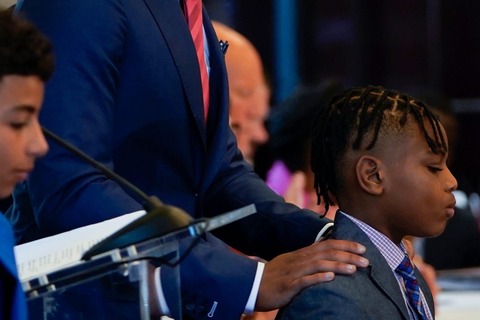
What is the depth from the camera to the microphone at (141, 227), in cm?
493.8
